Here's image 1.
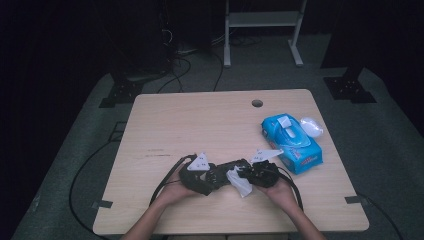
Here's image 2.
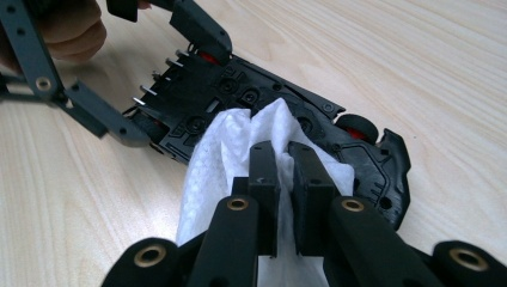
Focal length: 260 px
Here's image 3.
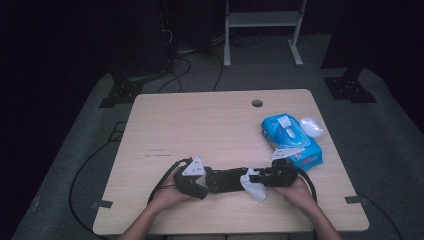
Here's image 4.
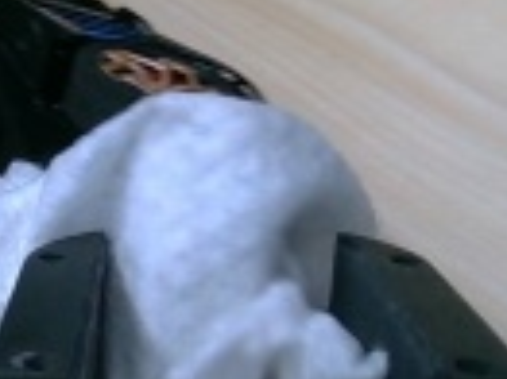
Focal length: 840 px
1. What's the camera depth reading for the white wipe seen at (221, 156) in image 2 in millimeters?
95 millimeters from the camera.
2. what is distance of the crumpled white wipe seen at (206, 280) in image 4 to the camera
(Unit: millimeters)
88 millimeters or so.
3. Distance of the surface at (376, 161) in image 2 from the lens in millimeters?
Depth: 96 millimeters.
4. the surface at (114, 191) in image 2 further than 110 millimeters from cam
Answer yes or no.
yes
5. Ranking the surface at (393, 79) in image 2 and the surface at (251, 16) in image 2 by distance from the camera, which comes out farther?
It would be the surface at (251, 16) in image 2.
